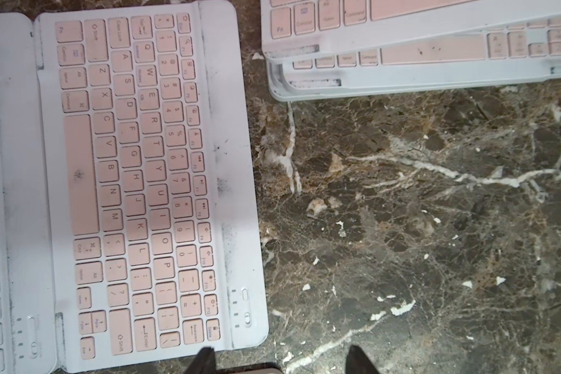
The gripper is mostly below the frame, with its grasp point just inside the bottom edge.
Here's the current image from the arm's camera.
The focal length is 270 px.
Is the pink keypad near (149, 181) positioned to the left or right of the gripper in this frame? Left
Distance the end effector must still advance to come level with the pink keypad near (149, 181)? 13.1 cm
